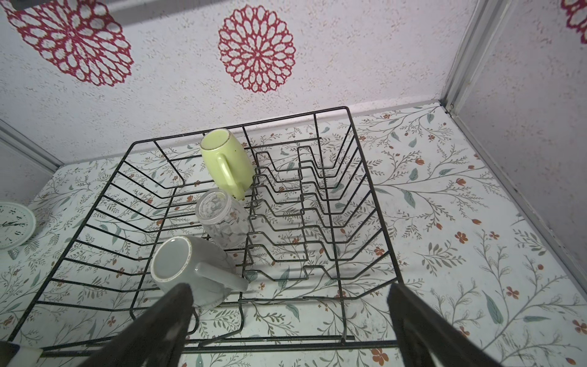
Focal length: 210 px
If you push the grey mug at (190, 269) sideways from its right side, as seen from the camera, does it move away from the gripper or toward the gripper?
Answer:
Away from the gripper.
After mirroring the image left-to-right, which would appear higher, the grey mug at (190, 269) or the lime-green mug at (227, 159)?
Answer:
The lime-green mug.
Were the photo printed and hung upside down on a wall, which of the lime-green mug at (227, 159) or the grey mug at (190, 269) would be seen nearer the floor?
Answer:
The lime-green mug.
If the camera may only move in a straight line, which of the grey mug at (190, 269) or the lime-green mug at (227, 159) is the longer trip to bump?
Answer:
The lime-green mug.
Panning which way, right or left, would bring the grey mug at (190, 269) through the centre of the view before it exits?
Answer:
Left.
